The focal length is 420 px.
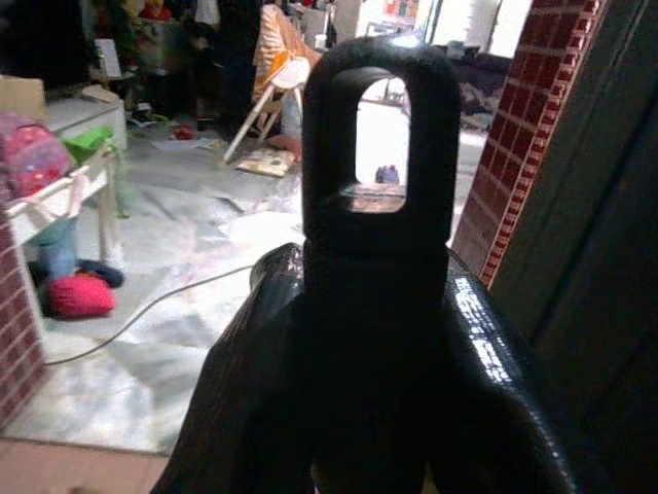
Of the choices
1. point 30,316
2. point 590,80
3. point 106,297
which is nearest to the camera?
point 590,80

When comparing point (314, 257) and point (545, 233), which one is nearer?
point (314, 257)

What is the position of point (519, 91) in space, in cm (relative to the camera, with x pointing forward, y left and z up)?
(61.4, -27.8, 22.1)

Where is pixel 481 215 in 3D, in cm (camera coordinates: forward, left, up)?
(69.5, -25.1, 4.4)

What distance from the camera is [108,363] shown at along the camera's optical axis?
1056 millimetres

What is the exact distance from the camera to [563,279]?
0.61 metres

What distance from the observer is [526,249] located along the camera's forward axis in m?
0.61

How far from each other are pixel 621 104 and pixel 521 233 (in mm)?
194

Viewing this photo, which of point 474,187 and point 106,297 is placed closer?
point 474,187

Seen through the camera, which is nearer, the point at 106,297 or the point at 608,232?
the point at 608,232

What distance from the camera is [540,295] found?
63.8 cm

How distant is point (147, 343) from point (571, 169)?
3.487 ft

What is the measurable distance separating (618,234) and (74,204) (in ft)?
3.83

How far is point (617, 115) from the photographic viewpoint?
0.50 m

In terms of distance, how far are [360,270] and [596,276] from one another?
652 millimetres

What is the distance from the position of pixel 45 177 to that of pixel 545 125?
1035mm

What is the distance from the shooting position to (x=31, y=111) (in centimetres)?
111.1

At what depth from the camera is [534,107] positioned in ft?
1.85

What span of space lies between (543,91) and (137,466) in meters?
0.98

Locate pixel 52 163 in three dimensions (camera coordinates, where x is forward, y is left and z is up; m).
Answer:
(1.001, 0.661, 0.188)

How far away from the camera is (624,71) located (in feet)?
1.58

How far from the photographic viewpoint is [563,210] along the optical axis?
0.57 m

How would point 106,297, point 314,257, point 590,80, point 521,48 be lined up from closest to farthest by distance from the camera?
1. point 314,257
2. point 590,80
3. point 521,48
4. point 106,297
